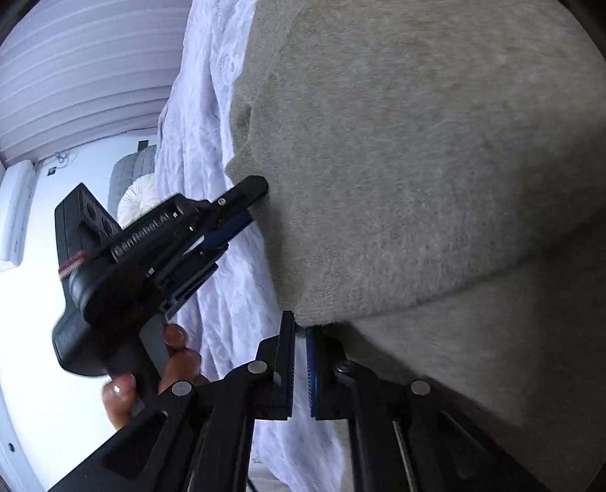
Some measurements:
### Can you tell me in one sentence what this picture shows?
In a sideways view of a bedroom, black grippers, one of them held by a hand, are at the edge of a large piece of grey-brown fabric above a bed with a pale lilac cover.

### How far off is the spot at (136, 187) from the round white cushion at pixel (139, 197)?
8.8 cm

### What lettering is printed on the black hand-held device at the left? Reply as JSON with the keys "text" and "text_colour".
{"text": "GenRobot.AI", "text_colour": "white"}

